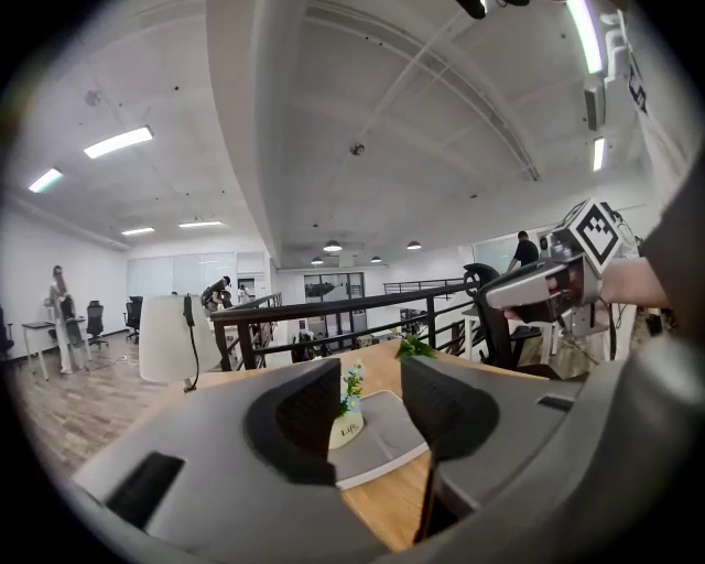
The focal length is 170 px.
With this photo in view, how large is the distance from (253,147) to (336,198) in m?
3.286

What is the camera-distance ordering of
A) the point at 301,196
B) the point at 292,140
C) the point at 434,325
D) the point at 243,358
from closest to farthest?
the point at 243,358 → the point at 434,325 → the point at 292,140 → the point at 301,196

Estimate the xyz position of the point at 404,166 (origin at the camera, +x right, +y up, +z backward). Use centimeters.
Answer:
(87.3, 233.3, -307.6)

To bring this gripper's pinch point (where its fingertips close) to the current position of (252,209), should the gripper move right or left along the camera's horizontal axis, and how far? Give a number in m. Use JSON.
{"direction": "left", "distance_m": 1.408}

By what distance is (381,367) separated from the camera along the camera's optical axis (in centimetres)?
65.2

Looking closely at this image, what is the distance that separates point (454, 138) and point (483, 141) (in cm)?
63.7

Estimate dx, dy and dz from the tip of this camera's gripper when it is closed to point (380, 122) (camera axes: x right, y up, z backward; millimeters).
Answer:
(257, 2438, -1893)

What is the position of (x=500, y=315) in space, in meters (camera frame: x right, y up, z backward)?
(0.588, -0.164, -0.585)

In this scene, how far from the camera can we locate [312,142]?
2217 millimetres

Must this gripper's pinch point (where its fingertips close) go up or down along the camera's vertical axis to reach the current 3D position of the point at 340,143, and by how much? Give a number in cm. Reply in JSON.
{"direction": "up", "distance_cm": 230.1}

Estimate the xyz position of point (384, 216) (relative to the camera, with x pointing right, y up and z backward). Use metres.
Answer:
(0.711, 2.000, -5.237)

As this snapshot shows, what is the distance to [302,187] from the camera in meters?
3.348

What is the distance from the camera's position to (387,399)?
40.8 cm

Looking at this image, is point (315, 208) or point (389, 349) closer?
point (389, 349)

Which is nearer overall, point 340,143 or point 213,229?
point 340,143

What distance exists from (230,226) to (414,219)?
19.642 ft

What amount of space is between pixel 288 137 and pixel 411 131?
78.42 inches

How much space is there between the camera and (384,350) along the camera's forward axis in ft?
2.718

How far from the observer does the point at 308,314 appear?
93.3 centimetres

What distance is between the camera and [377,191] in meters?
3.893

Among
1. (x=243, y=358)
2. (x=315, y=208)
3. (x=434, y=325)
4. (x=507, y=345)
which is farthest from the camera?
(x=315, y=208)

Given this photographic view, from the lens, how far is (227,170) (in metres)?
2.481

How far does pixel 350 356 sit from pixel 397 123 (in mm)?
3131

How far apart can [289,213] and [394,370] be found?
4.804 metres

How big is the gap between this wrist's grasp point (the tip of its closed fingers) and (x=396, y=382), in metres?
0.525

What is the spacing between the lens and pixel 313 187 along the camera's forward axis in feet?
11.245

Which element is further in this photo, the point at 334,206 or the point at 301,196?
the point at 334,206
